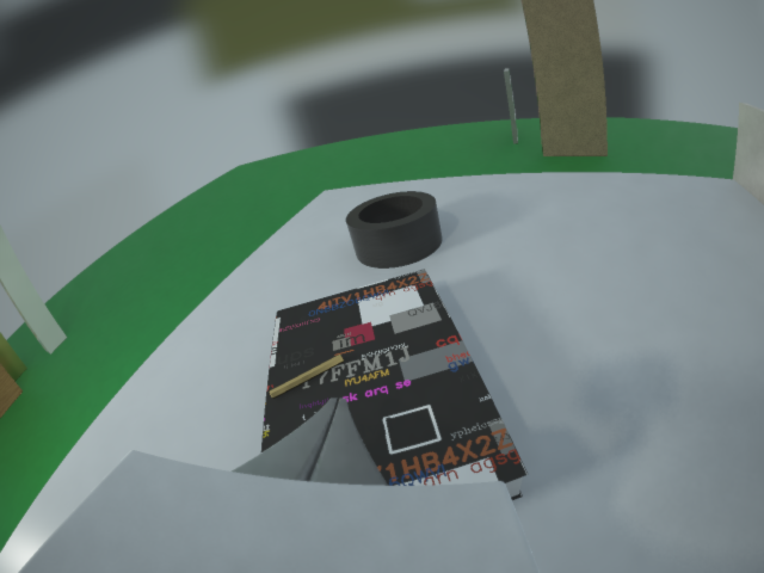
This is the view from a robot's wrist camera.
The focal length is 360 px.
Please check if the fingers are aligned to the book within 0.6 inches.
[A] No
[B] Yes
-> [A]
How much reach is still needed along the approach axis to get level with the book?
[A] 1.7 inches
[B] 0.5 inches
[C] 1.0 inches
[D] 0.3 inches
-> [A]
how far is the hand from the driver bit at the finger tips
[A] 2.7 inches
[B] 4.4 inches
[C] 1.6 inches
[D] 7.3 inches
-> [A]
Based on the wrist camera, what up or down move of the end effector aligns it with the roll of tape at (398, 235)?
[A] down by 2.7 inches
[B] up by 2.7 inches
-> [B]
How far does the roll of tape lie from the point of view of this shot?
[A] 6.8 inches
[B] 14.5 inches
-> [B]
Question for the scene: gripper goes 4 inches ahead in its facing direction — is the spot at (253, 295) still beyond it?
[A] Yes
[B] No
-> [A]
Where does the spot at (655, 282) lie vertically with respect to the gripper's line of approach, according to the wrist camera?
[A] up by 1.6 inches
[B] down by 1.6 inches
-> [A]
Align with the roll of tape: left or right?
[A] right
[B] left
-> [A]
